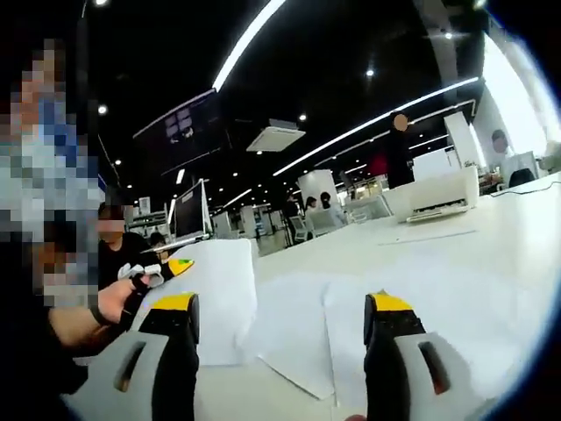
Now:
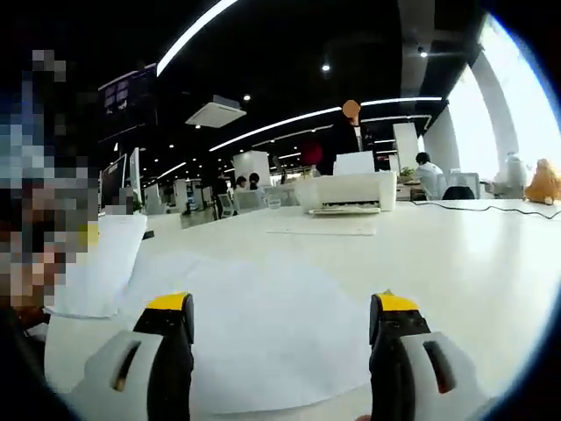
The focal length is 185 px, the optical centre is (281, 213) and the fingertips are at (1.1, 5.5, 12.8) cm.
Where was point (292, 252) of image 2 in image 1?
[412, 258]
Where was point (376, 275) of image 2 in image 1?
[498, 269]
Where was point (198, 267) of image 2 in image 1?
[331, 287]
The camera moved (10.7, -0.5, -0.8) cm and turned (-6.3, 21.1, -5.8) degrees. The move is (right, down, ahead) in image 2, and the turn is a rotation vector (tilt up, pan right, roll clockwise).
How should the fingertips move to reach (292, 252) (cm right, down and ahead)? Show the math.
In image 1: (412, 258)
Lens distortion: too large to triangulate
Estimated depth: about 34.2 cm
Right of the camera = (x - centre x) * depth / focal length = (292 - 281) * 34.2 / 185 = 2.0 cm
Down from the camera = (y - centre y) * depth / focal length = (252 - 213) * 34.2 / 185 = 7.2 cm
From the fingertips = (right, down, depth) - fingertips = (2.0, 7.2, 34.2) - (1.1, 5.5, 12.8) = (0.9, 1.7, 21.4) cm
Between the fingers? no
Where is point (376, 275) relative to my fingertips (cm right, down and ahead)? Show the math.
In image 1: (498, 269)
Lens distortion: too large to triangulate
Estimated depth: about 20.3 cm
Right of the camera: about 12.1 cm
Down from the camera: about 8.0 cm
From the fingertips = (right, down, depth) - fingertips = (12.1, 8.0, 20.3) - (1.1, 5.5, 12.8) = (11.0, 2.5, 7.5) cm
Between the fingers? no
